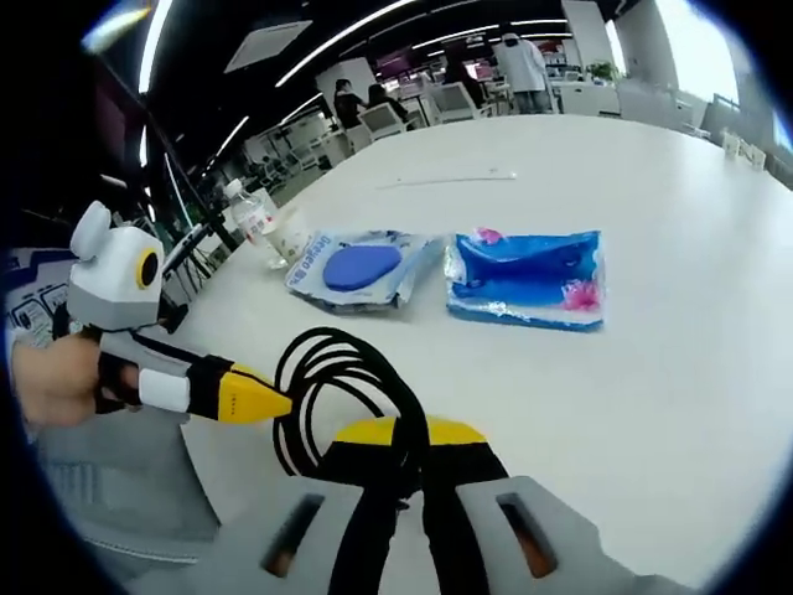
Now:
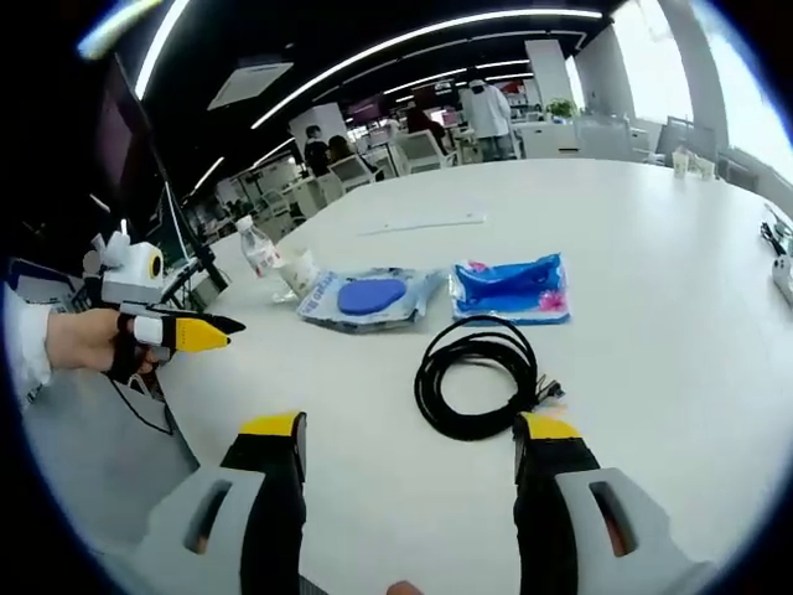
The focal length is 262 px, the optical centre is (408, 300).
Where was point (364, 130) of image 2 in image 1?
[396, 84]
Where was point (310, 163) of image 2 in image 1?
[339, 116]
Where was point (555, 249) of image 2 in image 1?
[593, 226]
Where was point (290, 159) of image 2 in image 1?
[319, 113]
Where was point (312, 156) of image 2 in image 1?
[342, 109]
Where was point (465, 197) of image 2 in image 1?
[490, 150]
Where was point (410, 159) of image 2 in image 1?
[442, 111]
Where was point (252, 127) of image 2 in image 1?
[276, 85]
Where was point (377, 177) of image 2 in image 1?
[408, 128]
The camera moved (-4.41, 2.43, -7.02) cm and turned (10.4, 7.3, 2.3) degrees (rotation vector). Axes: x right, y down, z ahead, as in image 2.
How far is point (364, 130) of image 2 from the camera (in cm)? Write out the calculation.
Same point in image 1: (396, 84)
Lens distortion: too large to triangulate
Estimated depth ≈ 320.2 cm
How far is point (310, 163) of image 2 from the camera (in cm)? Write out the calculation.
Same point in image 1: (339, 116)
Lens distortion: too large to triangulate
Estimated depth ≈ 322.2 cm
